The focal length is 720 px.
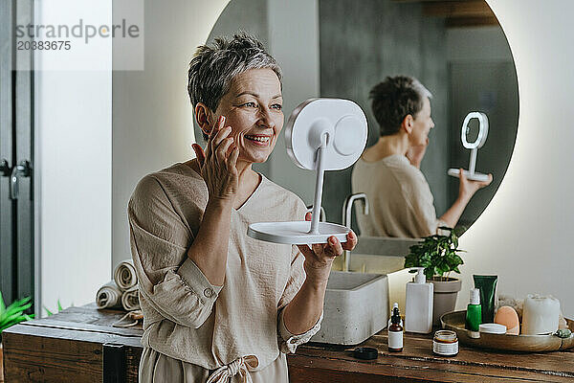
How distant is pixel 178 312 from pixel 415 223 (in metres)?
1.08

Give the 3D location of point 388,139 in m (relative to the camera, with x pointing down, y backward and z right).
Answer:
(-0.17, -2.33, 0.33)

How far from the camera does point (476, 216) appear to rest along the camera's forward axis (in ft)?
7.29

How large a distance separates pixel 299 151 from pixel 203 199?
1.25 ft

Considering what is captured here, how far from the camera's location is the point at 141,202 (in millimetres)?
1514

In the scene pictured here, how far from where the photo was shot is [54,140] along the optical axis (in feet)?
10.5

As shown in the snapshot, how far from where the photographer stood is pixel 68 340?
2.11m

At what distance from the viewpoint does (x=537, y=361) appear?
1.82 meters

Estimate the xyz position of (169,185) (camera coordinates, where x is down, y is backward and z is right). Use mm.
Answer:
(-13, -1542, -252)

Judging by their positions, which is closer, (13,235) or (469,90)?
(469,90)

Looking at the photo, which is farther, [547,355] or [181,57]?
[181,57]

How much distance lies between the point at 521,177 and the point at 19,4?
235 cm

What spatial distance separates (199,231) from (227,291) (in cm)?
17

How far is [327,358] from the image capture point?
1904 millimetres

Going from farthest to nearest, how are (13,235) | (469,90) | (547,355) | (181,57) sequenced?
(13,235), (181,57), (469,90), (547,355)

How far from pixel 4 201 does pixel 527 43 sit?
238 cm

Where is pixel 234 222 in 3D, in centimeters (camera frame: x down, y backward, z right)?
(7, -158, -11)

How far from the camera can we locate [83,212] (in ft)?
10.5

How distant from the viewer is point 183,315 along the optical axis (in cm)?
145

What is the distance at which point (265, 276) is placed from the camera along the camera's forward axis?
1597mm

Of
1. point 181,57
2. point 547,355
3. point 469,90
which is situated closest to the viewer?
point 547,355

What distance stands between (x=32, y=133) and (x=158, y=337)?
2010 mm

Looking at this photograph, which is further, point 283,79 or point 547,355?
point 283,79
